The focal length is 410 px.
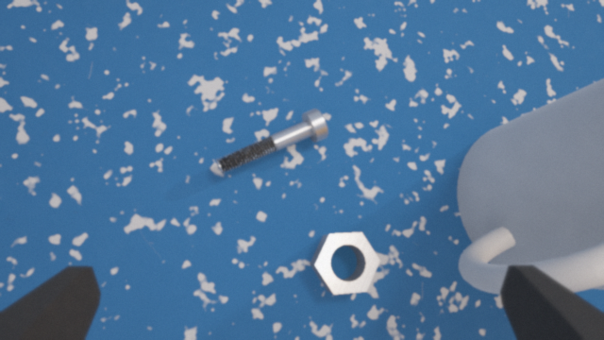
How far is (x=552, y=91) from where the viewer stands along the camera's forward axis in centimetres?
23.1

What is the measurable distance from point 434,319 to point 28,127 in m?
0.206

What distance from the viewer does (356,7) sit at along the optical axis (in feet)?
0.722

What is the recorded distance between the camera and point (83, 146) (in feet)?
0.603

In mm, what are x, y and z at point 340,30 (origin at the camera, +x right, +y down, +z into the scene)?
(20, -73, 216)

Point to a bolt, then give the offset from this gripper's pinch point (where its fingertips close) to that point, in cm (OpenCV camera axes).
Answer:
[278, 141], offset (-1.0, -3.7, 9.7)

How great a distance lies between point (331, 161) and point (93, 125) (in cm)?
11.2

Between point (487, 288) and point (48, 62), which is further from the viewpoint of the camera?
point (48, 62)

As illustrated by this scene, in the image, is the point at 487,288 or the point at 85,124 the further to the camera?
the point at 85,124

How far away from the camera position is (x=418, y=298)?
196 millimetres

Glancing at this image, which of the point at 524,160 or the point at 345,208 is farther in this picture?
the point at 345,208

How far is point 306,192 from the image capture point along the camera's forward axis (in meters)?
0.197

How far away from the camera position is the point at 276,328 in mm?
183

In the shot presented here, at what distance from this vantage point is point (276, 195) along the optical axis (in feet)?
0.637

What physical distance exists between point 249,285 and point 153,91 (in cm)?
10.1

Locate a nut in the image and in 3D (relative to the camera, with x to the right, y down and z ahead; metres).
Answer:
(361, 268), at (0.027, 0.045, 0.185)

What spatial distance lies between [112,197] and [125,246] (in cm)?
2.2

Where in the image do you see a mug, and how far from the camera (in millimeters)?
[538,195], 154 millimeters

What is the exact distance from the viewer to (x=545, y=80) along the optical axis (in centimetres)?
23.1

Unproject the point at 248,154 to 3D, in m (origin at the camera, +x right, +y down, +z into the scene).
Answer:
(-0.024, -0.007, 0.185)
